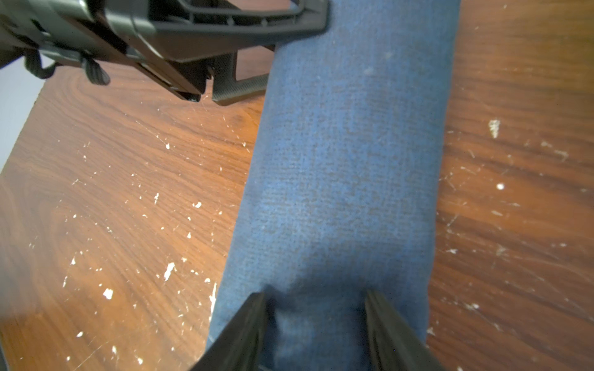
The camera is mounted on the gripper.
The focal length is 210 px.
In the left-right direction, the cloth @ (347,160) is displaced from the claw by two centimetres right.
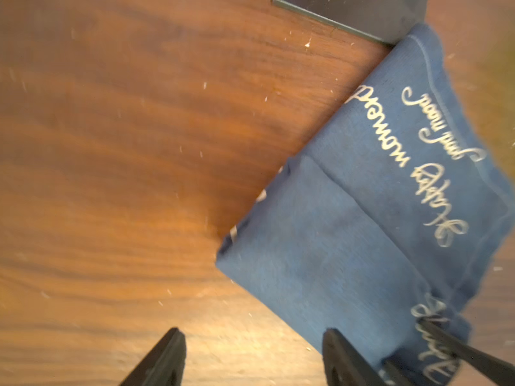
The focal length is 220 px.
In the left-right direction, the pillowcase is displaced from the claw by nine centimetres right.
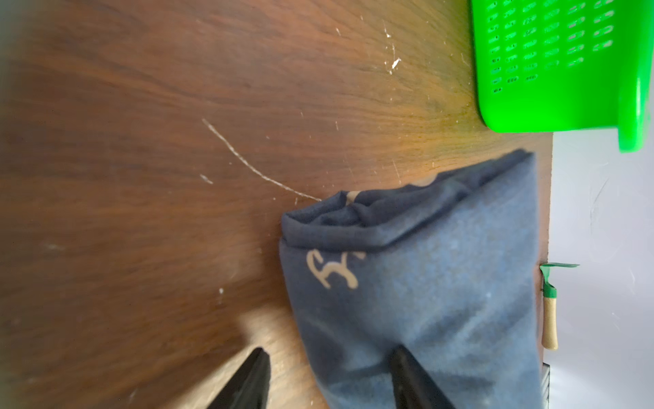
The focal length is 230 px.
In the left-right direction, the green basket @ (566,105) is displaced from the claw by nineteen centimetres right.
